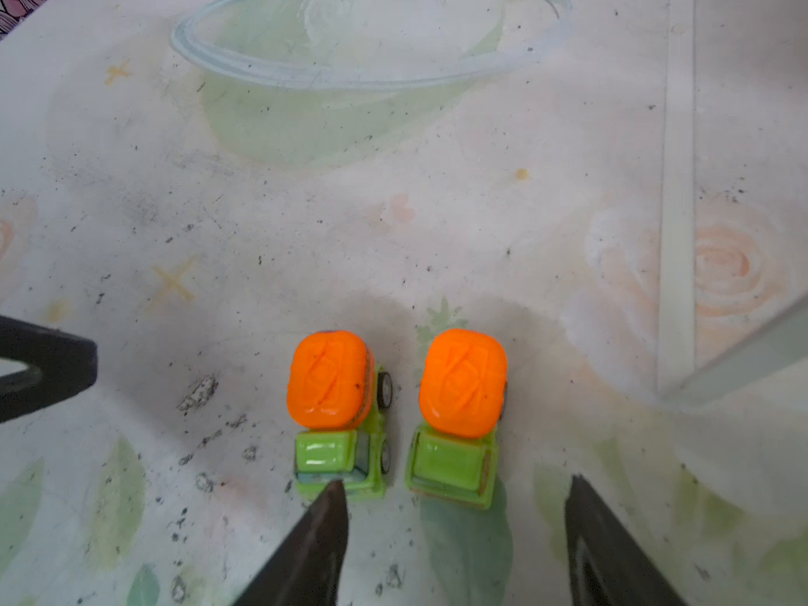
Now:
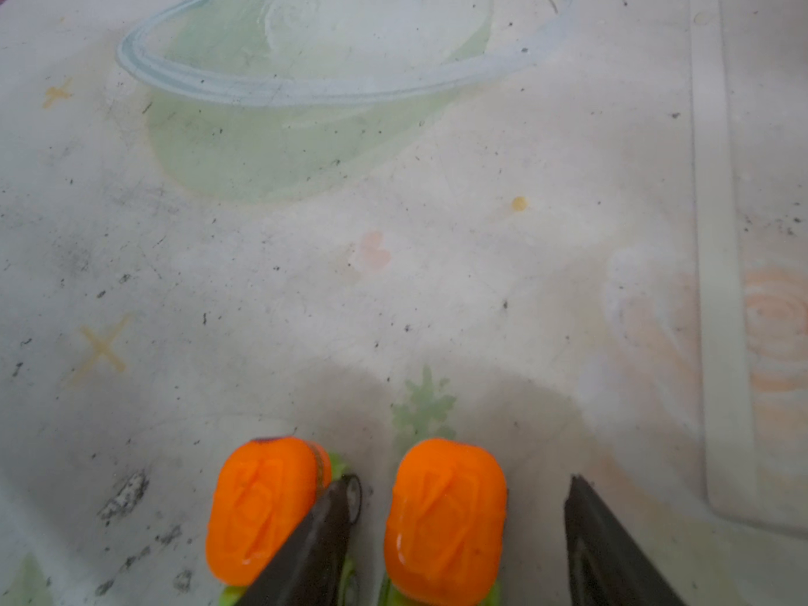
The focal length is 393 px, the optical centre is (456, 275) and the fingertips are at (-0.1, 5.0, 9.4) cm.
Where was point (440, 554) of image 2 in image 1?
[459, 398]
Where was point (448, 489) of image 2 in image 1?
[466, 357]
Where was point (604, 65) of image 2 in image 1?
[596, 64]
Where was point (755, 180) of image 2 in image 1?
[711, 160]
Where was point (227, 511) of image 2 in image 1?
[303, 374]
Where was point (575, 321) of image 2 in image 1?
[563, 264]
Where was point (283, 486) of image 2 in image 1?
[343, 359]
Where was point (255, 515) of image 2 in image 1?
[324, 377]
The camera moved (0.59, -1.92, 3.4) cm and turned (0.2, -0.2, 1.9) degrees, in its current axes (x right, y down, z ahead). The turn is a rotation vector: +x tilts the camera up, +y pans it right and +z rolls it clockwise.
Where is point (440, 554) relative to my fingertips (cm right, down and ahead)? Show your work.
In image 1: (459, 398)
Lens distortion: small
With the camera's turn undone = (459, 398) rotated by (-0.2, 0.2, -1.9) degrees = (464, 399)
Parallax in y = 399 - 554 = -155 px
Pixels from centre = 399 - 275 = 124 px
Depth = (focal length × move down - pixels from centre × move ahead) / parallax = (393 × (-1.92) - 124 × 3.4) / (-155) = (-754.56 - 421.6) / (-155) = -1176.16 / (-155) = 7.6 cm
Right of the camera ≈ -0.3 cm
Down from the camera ≈ 5.0 cm
From the fingertips = (right, down, depth) - fingertips = (-0.3, 5.0, 7.6) - (-0.1, 5.0, 9.4) = (-0.2, 0.0, -1.8) cm
Is that point where the fingertips would close? yes
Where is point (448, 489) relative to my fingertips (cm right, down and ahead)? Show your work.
In image 1: (466, 357)
Lens distortion: small
With the camera's turn undone = (466, 357) rotated by (-0.2, 0.2, -1.9) degrees = (470, 358)
Parallax in y = 358 - 489 = -131 px
Pixels from centre = 358 - 275 = 83 px
Depth = (focal length × move down - pixels from centre × move ahead) / parallax = (393 × (-1.92) - 83 × 3.4) / (-131) = (-754.56 - 282.2) / (-131) = -1036.76 / (-131) = 7.9 cm
Right of the camera ≈ -0.1 cm
Down from the camera ≈ 4.0 cm
From the fingertips = (right, down, depth) - fingertips = (-0.1, 4.0, 7.9) - (-0.1, 5.0, 9.4) = (0.0, -1.0, -1.5) cm
Is that point where the fingertips would close? maybe
